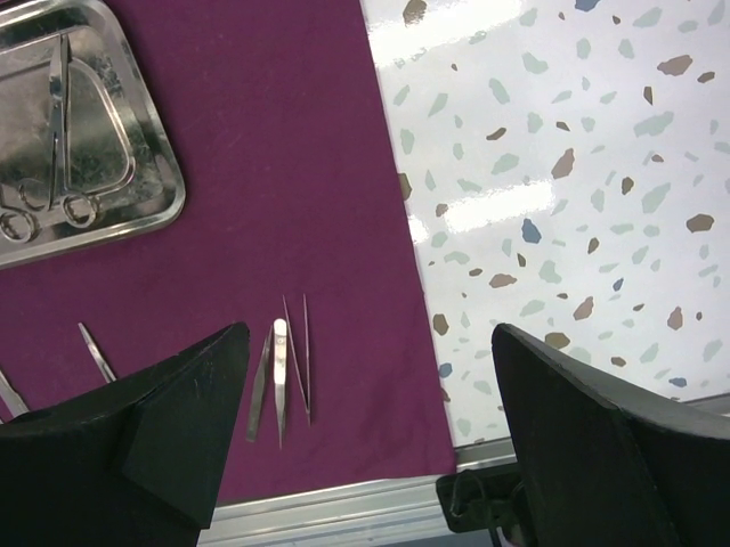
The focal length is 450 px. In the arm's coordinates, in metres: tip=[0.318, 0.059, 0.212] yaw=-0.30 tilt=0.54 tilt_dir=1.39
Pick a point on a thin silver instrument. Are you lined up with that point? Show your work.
Thin silver instrument: at (259, 381)
Spot straight below the gripper: (390, 214)
Error right in the picture ~ -0.114 m
Error up in the picture ~ -0.152 m
Picture right, in the arm's axes = (cos(yaw), sin(yaw)) = (cos(-0.30), sin(-0.30)) = (0.955, -0.296)
Picture up, in the arm's axes = (-sin(yaw), cos(yaw)) = (0.296, 0.955)
Move = error right * picture right + error up * picture up = -0.114 * (0.955, -0.296) + (-0.152) * (0.296, 0.955) = (-0.154, -0.111) m
Target = tip + move = (0.318, 0.059) + (-0.154, -0.111) = (0.164, -0.052) m
Length of the move = sqrt((-0.154)**2 + (-0.111)**2) = 0.190 m
Lined up (within 0.02 m)? 0.190 >= 0.02, so no
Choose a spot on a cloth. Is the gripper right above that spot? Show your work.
Cloth: at (265, 86)
Spot straight below the gripper: (390, 214)
Error right in the picture ~ -0.088 m
Error up in the picture ~ 0.090 m
Picture right, in the arm's axes = (cos(yaw), sin(yaw)) = (cos(-0.30), sin(-0.30)) = (0.955, -0.296)
Picture up, in the arm's axes = (-sin(yaw), cos(yaw)) = (0.296, 0.955)
Move = error right * picture right + error up * picture up = -0.088 * (0.955, -0.296) + 0.090 * (0.296, 0.955) = (-0.057, 0.112) m
Target = tip + move = (0.318, 0.059) + (-0.057, 0.112) = (0.261, 0.171) m
Length of the move = sqrt((-0.057)**2 + 0.112**2) = 0.126 m
Lined up (within 0.02 m)? 0.126 >= 0.02, so no
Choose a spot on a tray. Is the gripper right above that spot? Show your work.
Tray: at (120, 150)
Spot straight below the gripper: (390, 214)
Error right in the picture ~ -0.201 m
Error up in the picture ~ 0.047 m
Picture right, in the arm's axes = (cos(yaw), sin(yaw)) = (cos(-0.30), sin(-0.30)) = (0.955, -0.296)
Picture up, in the arm's axes = (-sin(yaw), cos(yaw)) = (0.296, 0.955)
Move = error right * picture right + error up * picture up = -0.201 * (0.955, -0.296) + 0.047 * (0.296, 0.955) = (-0.178, 0.104) m
Target = tip + move = (0.318, 0.059) + (-0.178, 0.104) = (0.140, 0.163) m
Length of the move = sqrt((-0.178)**2 + 0.104**2) = 0.206 m
Lined up (within 0.02 m)? 0.206 >= 0.02, so no
